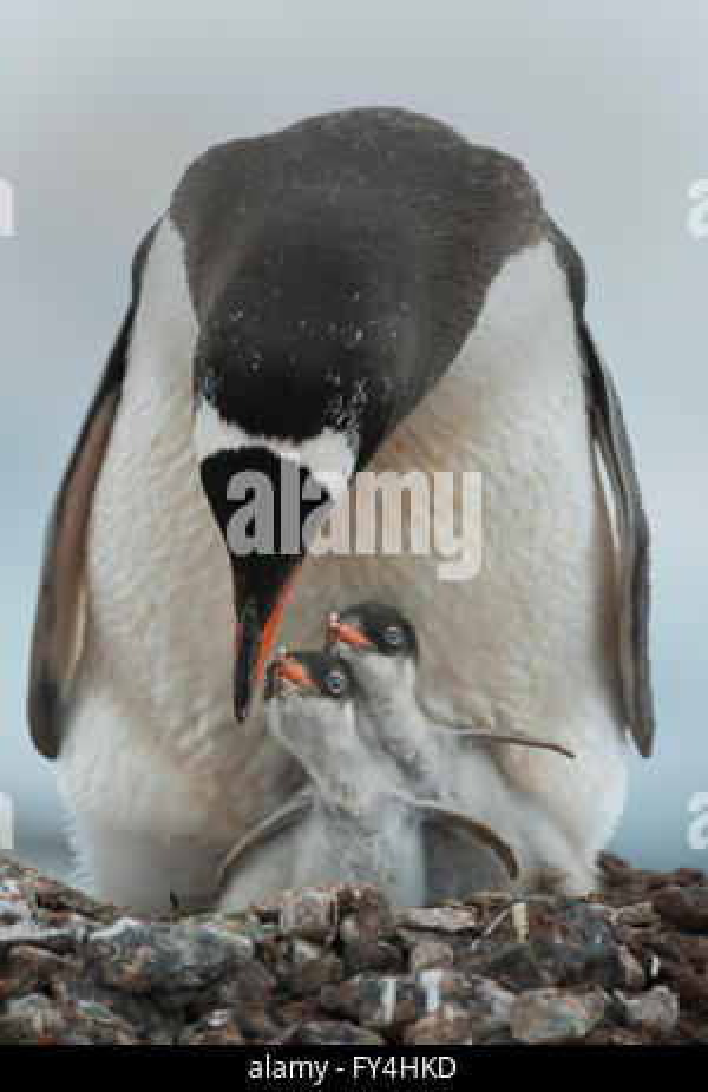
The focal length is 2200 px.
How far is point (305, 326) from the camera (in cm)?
87.7
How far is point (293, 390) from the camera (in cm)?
86.6
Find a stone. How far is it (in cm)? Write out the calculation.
Pixel: (164, 956)
Opposite edges: (88, 956), (251, 956)
Apparent size = 251 − 88 = 163 px
Physical size ≈ 6.0 cm
Distance from the camera = focal length × physical size ÷ apparent size = 2200 × 6.0 ÷ 163 = 81.0 cm
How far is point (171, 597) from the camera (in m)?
1.073
